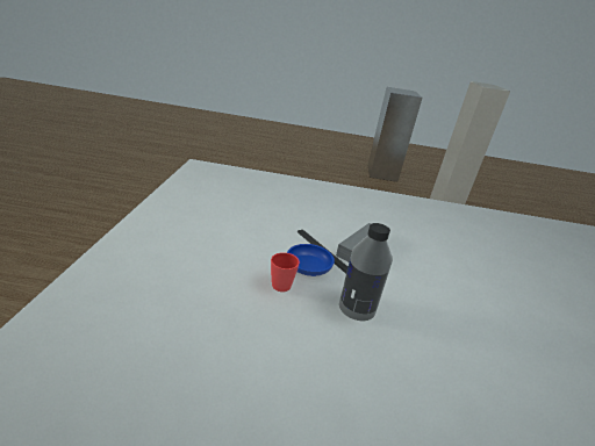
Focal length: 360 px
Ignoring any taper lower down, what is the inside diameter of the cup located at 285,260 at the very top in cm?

4

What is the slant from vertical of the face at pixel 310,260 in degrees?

88

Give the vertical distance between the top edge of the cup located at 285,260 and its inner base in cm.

5

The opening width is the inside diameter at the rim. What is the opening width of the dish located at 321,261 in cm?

8

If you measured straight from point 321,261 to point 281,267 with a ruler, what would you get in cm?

10

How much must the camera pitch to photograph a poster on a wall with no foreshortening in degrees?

29

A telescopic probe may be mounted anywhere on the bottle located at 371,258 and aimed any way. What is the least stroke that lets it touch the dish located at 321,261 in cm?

5

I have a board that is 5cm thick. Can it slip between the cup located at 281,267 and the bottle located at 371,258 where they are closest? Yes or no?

Yes

